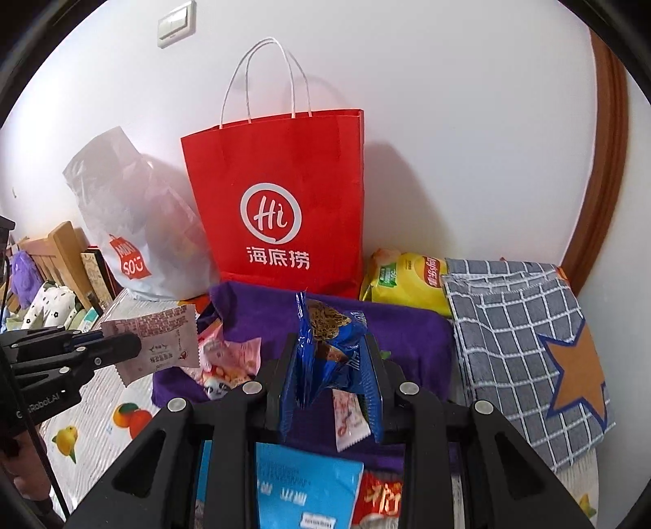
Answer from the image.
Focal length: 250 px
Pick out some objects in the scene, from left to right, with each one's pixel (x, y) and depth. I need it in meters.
1. pink candy wrapper: [169, 338], 0.162 m
2. pink candy wrapper: [225, 365], 0.260 m
3. red paper bag: [279, 198], 0.283 m
4. pink candy wrapper: [351, 427], 0.199 m
5. yellow chip bag: [394, 277], 0.364 m
6. purple cloth: [420, 341], 0.311 m
7. gray checkered cloth: [499, 309], 0.313 m

